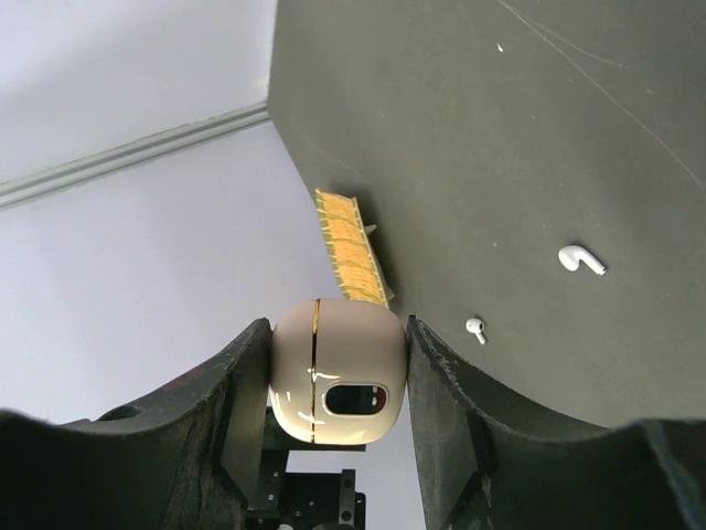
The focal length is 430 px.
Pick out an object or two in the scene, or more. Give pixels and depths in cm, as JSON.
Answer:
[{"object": "cream charging case", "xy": [335, 380], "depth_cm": 13.4}]

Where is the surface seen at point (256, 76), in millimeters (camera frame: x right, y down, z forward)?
(-167, -332, 745)

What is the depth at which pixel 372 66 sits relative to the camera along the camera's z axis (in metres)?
0.438

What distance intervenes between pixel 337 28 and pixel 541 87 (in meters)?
0.276

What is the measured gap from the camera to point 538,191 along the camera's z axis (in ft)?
1.031

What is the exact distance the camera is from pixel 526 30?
0.881 ft

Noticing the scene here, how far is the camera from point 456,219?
1.382 ft

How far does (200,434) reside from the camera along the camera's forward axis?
70 millimetres

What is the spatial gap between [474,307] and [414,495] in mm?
475

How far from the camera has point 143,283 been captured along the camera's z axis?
28.77 inches

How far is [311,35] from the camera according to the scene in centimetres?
52.6

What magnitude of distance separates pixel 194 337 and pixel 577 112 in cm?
65.5

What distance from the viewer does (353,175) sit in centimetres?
58.7

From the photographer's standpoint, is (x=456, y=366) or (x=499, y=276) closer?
(x=456, y=366)

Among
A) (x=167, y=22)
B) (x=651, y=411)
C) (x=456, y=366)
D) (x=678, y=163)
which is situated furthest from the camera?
(x=167, y=22)

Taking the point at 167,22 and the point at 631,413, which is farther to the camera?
the point at 167,22

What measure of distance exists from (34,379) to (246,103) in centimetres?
58.1

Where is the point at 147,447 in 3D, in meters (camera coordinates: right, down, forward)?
(-0.026, 0.022, 0.053)
